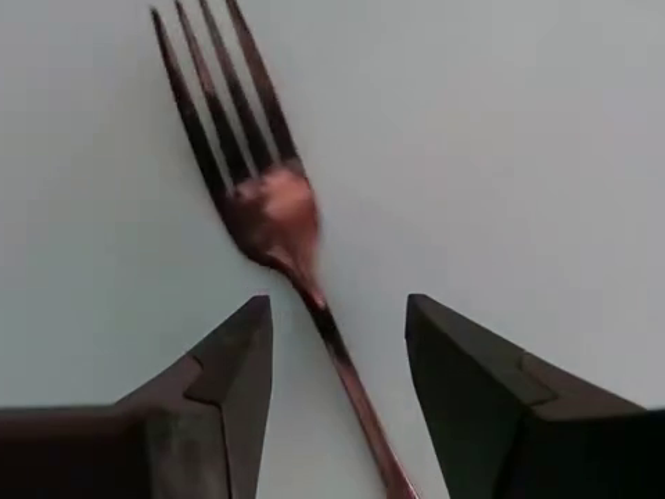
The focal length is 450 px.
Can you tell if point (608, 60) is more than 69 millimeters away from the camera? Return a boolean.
True
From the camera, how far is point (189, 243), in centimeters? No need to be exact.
12 centimeters.
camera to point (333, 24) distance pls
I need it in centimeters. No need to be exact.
13 centimeters.
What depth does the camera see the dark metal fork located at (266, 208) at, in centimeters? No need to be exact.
12 centimeters.
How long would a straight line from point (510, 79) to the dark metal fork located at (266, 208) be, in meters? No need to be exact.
0.09 meters.
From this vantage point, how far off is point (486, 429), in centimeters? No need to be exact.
7 centimeters.
